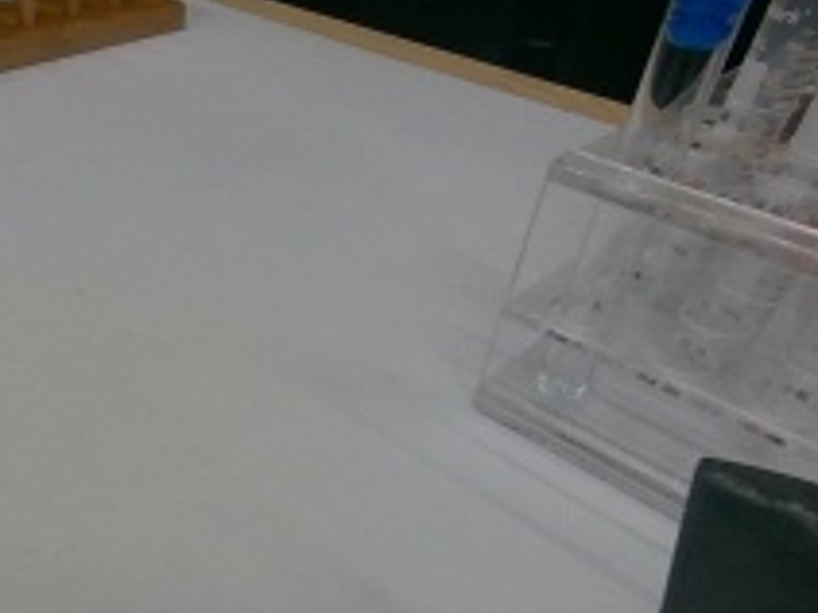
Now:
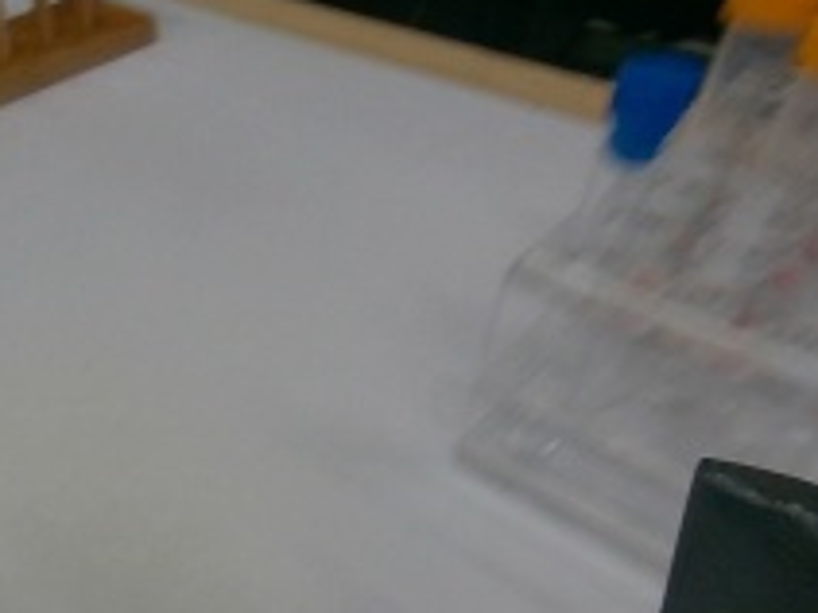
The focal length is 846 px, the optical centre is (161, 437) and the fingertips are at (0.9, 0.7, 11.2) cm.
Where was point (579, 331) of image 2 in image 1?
[625, 242]
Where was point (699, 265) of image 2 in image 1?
[759, 183]
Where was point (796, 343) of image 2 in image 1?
out of view
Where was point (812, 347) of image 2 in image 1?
out of view
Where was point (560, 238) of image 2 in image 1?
[606, 150]
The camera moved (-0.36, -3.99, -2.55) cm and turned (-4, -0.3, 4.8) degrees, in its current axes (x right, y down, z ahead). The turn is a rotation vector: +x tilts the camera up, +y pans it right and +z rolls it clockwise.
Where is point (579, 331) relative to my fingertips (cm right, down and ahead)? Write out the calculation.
Match in image 1: (625, 242)
Lens distortion: small
Without the rotation = (625, 242) rotated by (4, 0.3, -4.8) degrees = (619, 138)
Parallax in y = 138 - 331 = -193 px
Pixels from centre = 138 - 437 = -299 px
Depth = (focal length × move down - pixels from centre × move ahead) / parallax = (846 × (-3.99) - (-299) × (-2.55)) / (-193) = (-3375.54 - 762.45) / (-193) = -4137.99 / (-193) = 21.4 cm
Right of the camera = (x - centre x) × depth / focal length = (579 - 161) × 21.4 / 846 = 10.6 cm
Down from the camera = (y - centre y) × depth / focal length = (331 - 437) × 21.4 / 846 = -2.7 cm
From the fingertips = (right, down, depth) - fingertips = (10.6, -2.7, 21.4) - (0.9, 0.7, 11.2) = (9.7, -3.4, 10.2) cm
If I closed now, would that point be between the fingertips? no
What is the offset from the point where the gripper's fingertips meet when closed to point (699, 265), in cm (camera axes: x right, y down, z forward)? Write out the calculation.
Match in image 1: (759, 183)
Lens distortion: small
Without the rotation = (759, 183) rotated by (4, 0.3, -4.8) degrees = (755, 65)
Parallax in y = 65 - 265 = -200 px
Pixels from centre = 65 - 437 = -372 px
Depth = (focal length × move down - pixels from centre × move ahead) / parallax = (846 × (-3.99) - (-372) × (-2.55)) / (-200) = (-3375.54 - 948.6) / (-200) = -4324.14 / (-200) = 21.6 cm
Right of the camera ≈ 13.9 cm
Down from the camera ≈ -4.4 cm
From the fingertips = (right, down, depth) - fingertips = (13.9, -4.4, 21.6) - (0.9, 0.7, 11.2) = (13.0, -5.1, 10.4) cm
If I closed now, would that point be between the fingertips? no
